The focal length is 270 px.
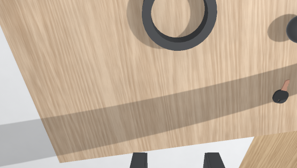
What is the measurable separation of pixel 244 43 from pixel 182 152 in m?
0.227

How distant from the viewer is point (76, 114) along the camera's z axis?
0.455 meters

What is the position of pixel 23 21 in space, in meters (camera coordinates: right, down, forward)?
(-0.177, -0.088, 0.384)

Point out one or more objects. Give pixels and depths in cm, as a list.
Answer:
- key (281,93): 43.3 cm

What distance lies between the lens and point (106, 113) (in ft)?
1.491

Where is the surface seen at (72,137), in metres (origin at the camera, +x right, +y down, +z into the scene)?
(-0.136, 0.095, 0.477)

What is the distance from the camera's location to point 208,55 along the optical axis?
1.334ft

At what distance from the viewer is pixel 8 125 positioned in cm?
46.6

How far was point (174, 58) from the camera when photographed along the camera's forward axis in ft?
1.344

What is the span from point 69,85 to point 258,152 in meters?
1.602

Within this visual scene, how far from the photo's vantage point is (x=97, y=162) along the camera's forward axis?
505 millimetres

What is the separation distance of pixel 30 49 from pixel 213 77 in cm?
28.3

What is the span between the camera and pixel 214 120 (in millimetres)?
461

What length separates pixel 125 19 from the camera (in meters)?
0.383
